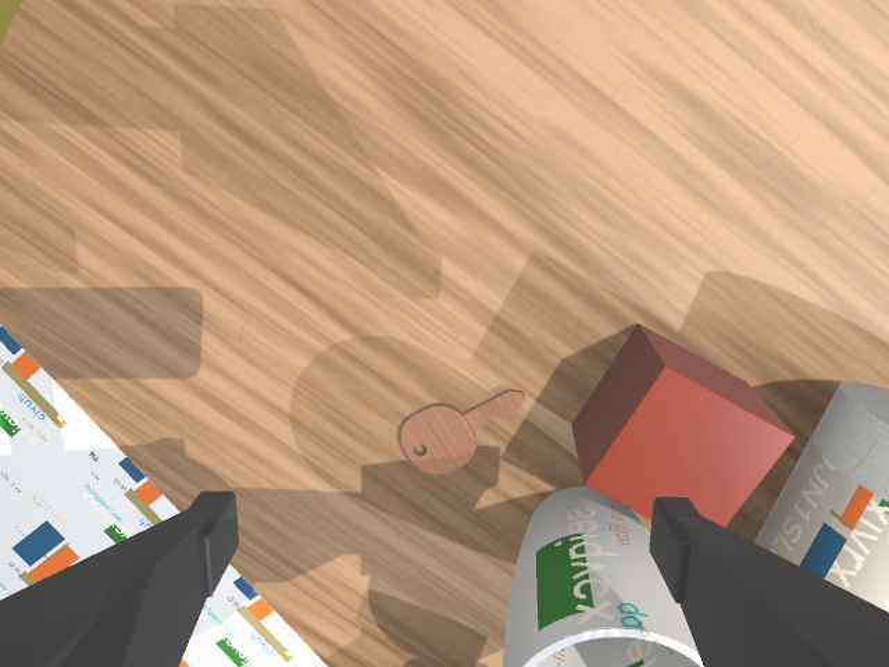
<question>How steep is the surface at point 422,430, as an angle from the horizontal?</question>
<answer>~0°.</answer>
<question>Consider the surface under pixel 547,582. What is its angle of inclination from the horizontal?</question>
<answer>~87°.</answer>
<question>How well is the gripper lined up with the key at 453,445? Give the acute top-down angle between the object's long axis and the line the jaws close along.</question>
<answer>~32°.</answer>
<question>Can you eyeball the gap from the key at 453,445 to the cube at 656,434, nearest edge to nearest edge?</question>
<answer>~1.6 cm.</answer>
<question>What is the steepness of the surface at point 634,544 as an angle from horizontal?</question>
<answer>~84°.</answer>
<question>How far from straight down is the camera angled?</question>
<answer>~18°.</answer>
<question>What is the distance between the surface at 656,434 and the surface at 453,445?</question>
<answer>~6.4 cm.</answer>
